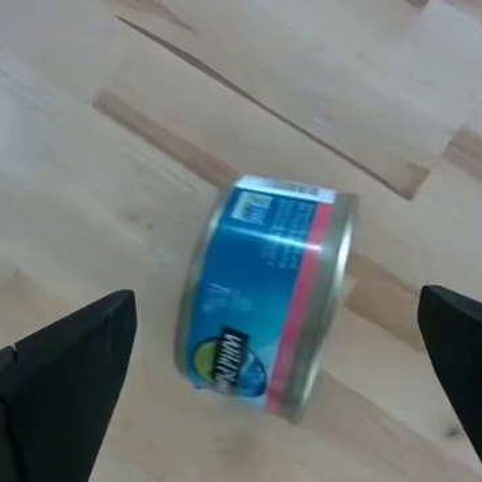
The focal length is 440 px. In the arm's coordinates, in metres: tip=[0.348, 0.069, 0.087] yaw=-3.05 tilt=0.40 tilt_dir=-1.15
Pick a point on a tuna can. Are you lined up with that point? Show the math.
Tuna can: pixel (265, 279)
Spot straight below the gripper: (291, 304)
Error right in the image ≈ -0.007 m
Error up in the image ≈ 0.007 m
Image right, in the arm's axes = (cos(yaw), sin(yaw)) = (cos(-3.05), sin(-3.05)) = (-0.996, -0.091)
Image up, in the arm's axes = (-sin(yaw), cos(yaw)) = (0.091, -0.996)
Move = error right × image right + error up × image up = -0.007 × (-0.996, -0.091) + 0.007 × (0.091, -0.996) = (0.008, -0.006) m
Target = tip + move = (0.348, 0.069) + (0.008, -0.006) = (0.356, 0.063) m
Length of the move = √(0.008² + (-0.006)²) = 0.010 m
Lined up (within 0.02 m)? 0.010 < 0.02, so yes
